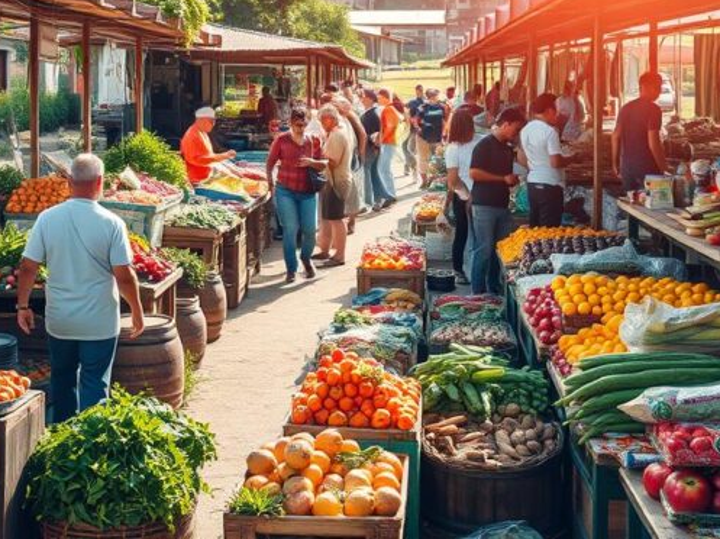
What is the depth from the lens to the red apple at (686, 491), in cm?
394.7
